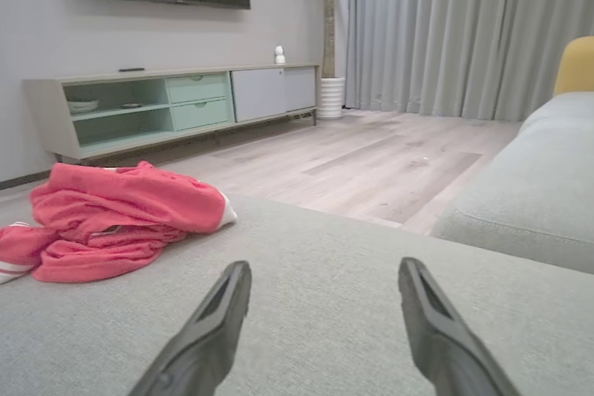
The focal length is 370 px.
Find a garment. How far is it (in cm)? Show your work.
Position in the image: (112, 211)
Edge pixels: (88, 166), (92, 280)
Span in the image = sqrt((92 - 88)^2 + (280 - 166)^2) = 114 px
Actual span: about 12.0 cm
Depth = focal length * actual span / span in the image = 370 * 12.0 / 114 = 38.9 cm
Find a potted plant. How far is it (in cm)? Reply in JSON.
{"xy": [333, 83], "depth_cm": 339.7}
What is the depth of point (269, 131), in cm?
303.2
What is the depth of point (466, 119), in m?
3.430
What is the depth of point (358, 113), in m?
3.894
